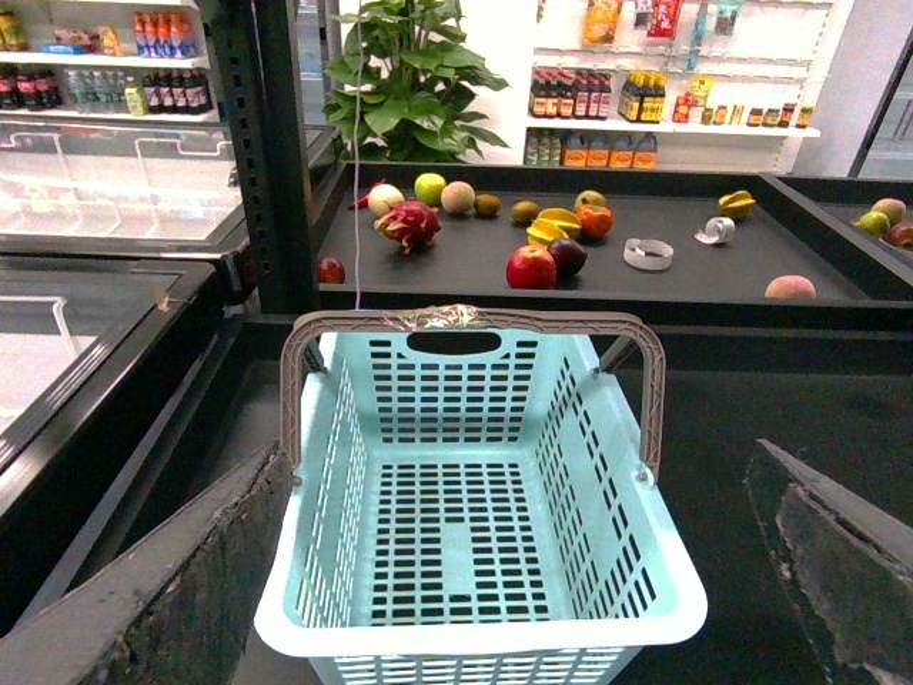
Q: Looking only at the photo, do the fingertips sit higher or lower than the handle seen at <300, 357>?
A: Lower.
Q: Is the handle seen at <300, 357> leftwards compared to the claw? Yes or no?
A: Yes.
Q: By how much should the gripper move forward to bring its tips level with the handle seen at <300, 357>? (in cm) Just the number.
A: 29.2
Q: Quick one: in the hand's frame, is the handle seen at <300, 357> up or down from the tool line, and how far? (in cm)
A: 15.3 down
